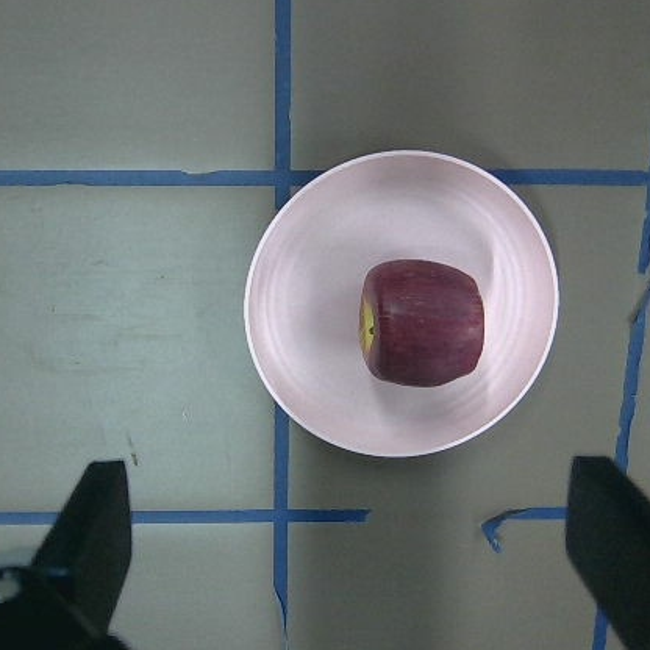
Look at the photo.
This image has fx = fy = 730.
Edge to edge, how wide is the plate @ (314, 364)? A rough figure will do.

Approx. 20 cm

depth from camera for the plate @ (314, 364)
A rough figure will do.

Approx. 49 cm

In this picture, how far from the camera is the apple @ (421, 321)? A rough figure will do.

Approx. 40 cm

